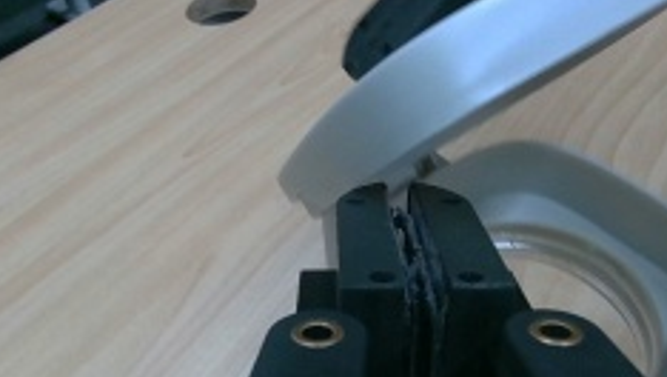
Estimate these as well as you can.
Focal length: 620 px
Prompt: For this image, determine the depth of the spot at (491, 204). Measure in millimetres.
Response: The depth is 170 mm.

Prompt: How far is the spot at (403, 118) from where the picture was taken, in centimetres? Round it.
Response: 10 cm from the camera.

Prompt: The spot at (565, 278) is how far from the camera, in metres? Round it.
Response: 0.25 m or so.

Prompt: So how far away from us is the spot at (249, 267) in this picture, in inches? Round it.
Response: Looks like 11 in.

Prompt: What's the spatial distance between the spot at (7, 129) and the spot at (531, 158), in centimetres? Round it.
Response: Roughly 32 cm in a straight line.

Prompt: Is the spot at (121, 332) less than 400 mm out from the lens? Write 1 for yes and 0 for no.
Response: 1

